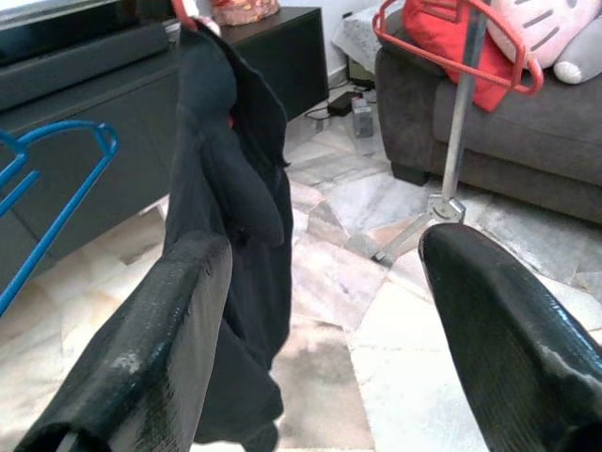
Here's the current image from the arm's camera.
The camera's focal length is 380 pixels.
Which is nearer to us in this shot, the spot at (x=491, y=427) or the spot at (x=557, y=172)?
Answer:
spot at (x=491, y=427)
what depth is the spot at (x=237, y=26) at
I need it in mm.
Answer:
1279
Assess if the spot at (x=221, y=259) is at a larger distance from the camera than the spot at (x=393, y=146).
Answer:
no
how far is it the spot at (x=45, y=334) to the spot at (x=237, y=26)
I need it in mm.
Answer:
1132
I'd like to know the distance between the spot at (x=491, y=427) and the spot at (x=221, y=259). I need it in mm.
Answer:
65
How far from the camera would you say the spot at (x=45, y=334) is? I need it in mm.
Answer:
1100
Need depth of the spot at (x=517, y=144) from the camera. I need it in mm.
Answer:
998
